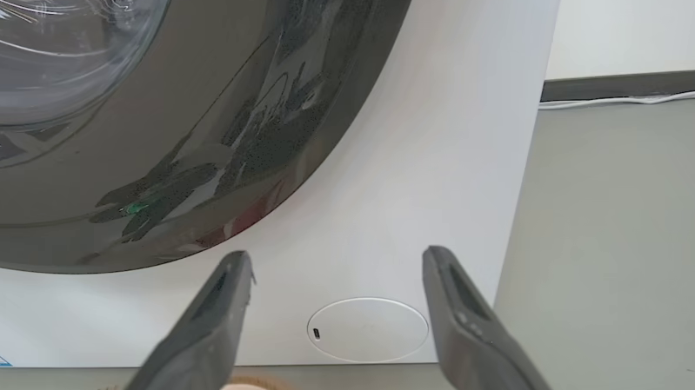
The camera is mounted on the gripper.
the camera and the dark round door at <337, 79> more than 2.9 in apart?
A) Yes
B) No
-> A) Yes
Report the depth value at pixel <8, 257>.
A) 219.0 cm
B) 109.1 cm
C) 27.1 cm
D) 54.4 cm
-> C) 27.1 cm
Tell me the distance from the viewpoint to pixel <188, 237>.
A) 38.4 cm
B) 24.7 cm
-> B) 24.7 cm
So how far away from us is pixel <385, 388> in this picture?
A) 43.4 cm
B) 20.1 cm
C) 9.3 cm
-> A) 43.4 cm
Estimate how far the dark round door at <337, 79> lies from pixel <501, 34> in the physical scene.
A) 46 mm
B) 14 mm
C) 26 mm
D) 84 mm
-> D) 84 mm
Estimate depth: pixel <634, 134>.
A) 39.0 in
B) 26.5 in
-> B) 26.5 in
